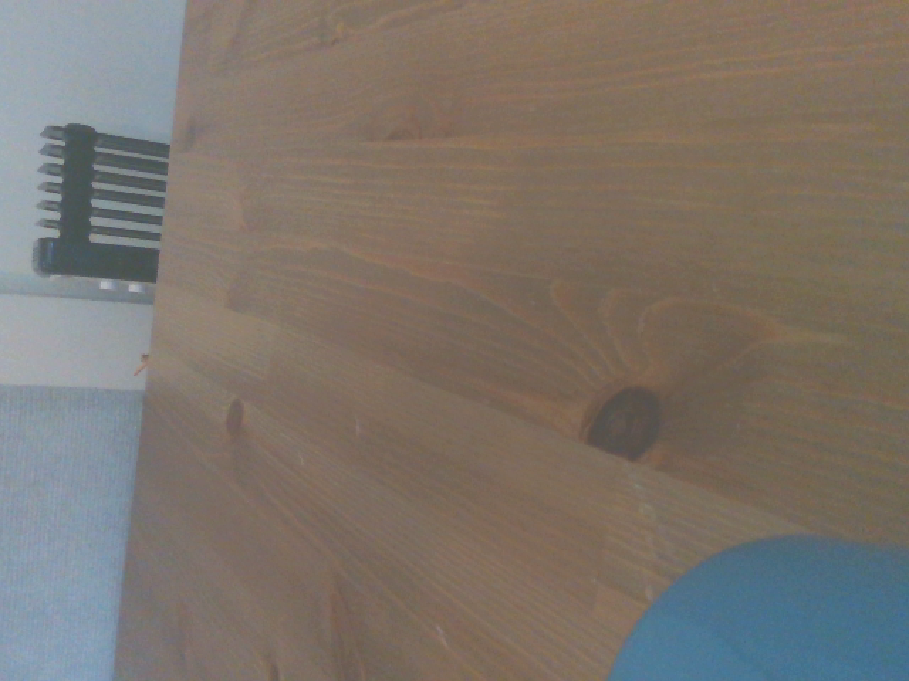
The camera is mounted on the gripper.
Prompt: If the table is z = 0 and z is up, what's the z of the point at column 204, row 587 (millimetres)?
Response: 0

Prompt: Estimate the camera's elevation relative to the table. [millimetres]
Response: 175

